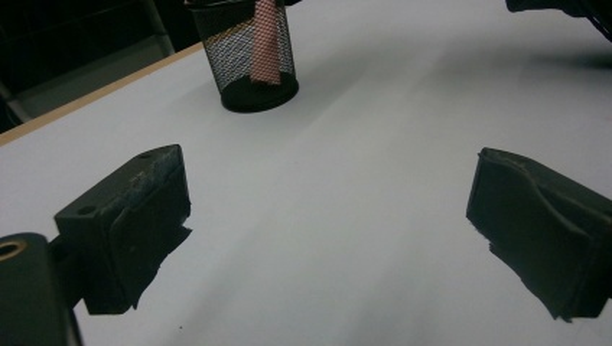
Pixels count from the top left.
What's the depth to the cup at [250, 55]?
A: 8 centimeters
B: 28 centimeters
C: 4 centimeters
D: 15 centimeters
B
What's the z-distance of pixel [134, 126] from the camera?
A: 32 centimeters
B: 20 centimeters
A
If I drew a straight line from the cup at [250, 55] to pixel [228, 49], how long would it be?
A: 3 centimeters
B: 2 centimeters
B
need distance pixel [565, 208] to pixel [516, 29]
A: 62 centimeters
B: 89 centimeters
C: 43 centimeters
C
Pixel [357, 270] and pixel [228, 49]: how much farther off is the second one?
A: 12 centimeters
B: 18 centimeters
A
